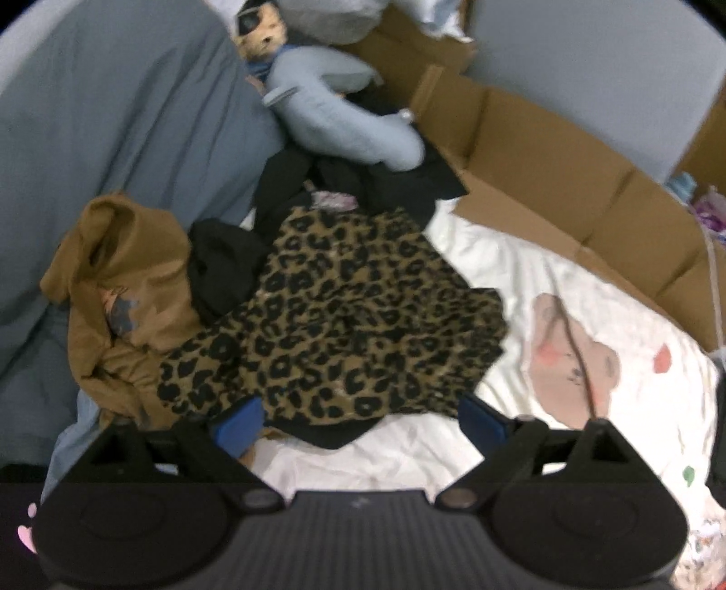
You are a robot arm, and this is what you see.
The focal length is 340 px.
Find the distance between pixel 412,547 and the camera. Estimated at 4.6 cm.
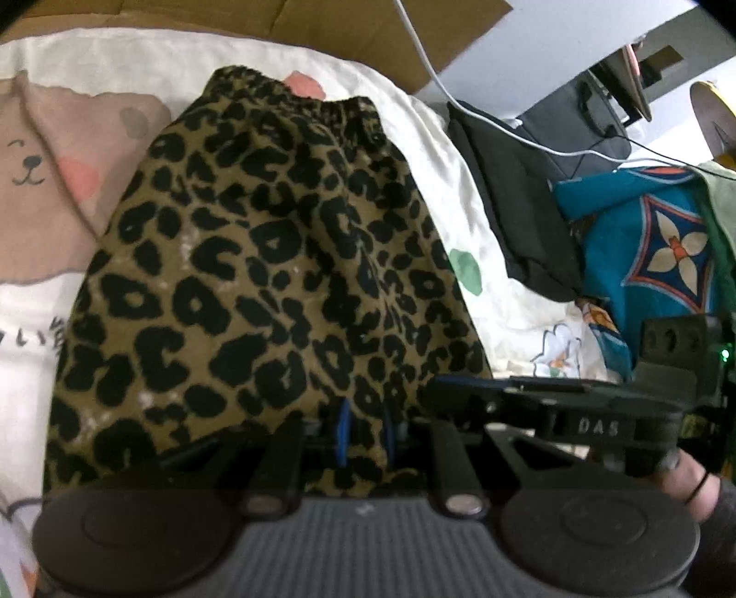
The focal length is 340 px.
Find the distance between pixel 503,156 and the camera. Estimated at 41.3 cm.
